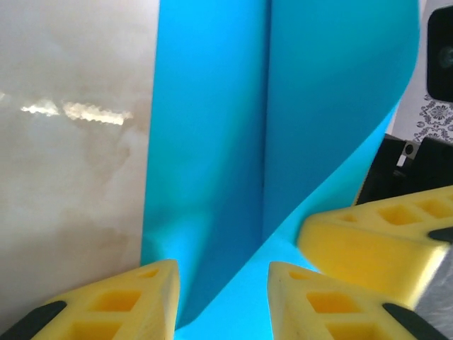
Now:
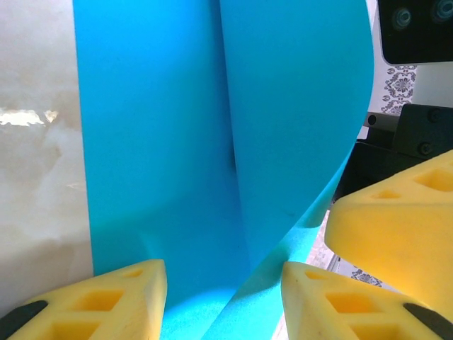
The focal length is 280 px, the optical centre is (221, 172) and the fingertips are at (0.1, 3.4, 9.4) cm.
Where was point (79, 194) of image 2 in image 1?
[139, 190]
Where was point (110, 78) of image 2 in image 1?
[178, 90]
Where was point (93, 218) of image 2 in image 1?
[146, 212]
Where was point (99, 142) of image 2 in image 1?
[161, 146]
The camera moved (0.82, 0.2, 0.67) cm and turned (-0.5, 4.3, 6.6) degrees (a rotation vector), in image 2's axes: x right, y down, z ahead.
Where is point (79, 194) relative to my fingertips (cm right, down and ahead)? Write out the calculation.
In image 1: (139, 190)
Lens distortion: small
Corrected for the turn = (139, 190) rotated by (0.5, -4.3, -6.6) degrees = (118, 199)
Parallax in x = 118 - 79 = 39 px
Pixels from centre = 118 - 221 = -103 px
Depth = (focal length × move right - pixels from centre × move ahead) / parallax = (280 × 0.82 - (-103) × 0.67) / 39 = (229.6 - (-69.01)) / 39 = 298.61 / 39 = 7.7 cm
Right of the camera = (x - centre x) × depth / focal length = (79 - 221) × 7.7 / 280 = -3.9 cm
Down from the camera = (y - centre y) × depth / focal length = (194 - 172) × 7.7 / 280 = 0.6 cm
Offset = (right, down, depth) - fingertips = (-3.9, 0.6, 7.7) - (0.1, 3.4, 9.4) = (-4.0, -2.8, -1.7) cm
Is that point where the fingertips would close? no
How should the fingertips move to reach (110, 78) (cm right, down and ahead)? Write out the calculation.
In image 1: (178, 90)
Lens distortion: small
Corrected for the turn = (178, 90) rotated by (0.5, -4.3, -6.6) degrees = (147, 93)
Parallax in x = 147 - 110 = 37 px
Pixels from centre = 147 - 221 = -74 px
Depth = (focal length × move right - pixels from centre × move ahead) / parallax = (280 × 0.82 - (-74) × 0.67) / 37 = (229.6 - (-49.58)) / 37 = 279.18 / 37 = 7.5 cm
Right of the camera = (x - centre x) × depth / focal length = (110 - 221) × 7.5 / 280 = -3.0 cm
Down from the camera = (y - centre y) × depth / focal length = (78 - 172) × 7.5 / 280 = -2.5 cm
Offset = (right, down, depth) - fingertips = (-3.0, -2.5, 7.5) - (0.1, 3.4, 9.4) = (-3.1, -5.9, -1.9) cm
Is that point where the fingertips would close? no
